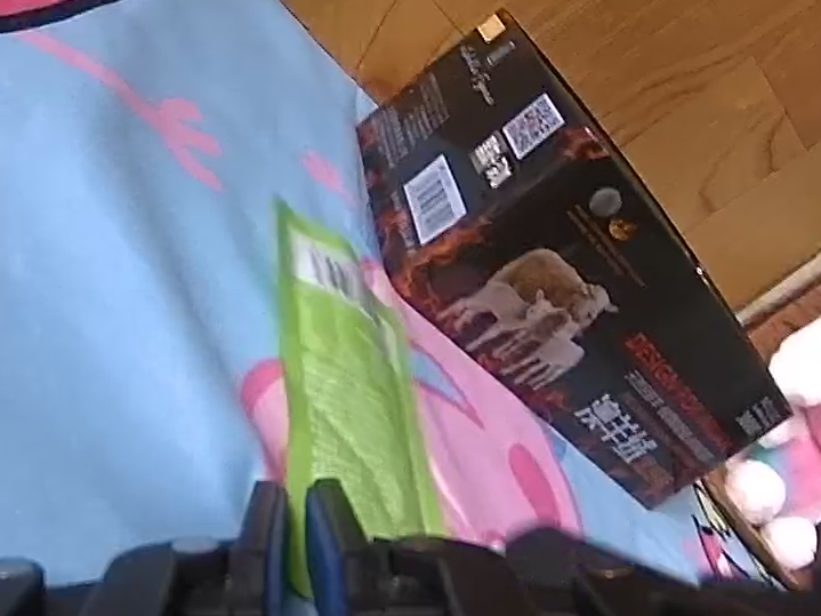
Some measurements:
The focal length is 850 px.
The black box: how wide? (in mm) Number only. 83
